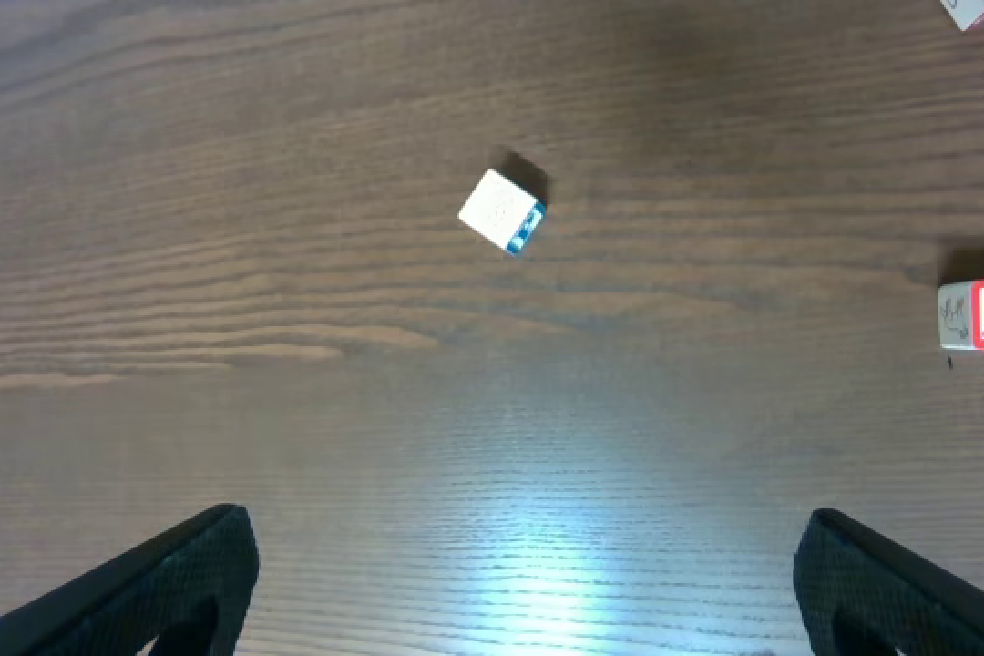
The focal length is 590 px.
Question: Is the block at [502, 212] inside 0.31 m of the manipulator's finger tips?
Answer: Yep

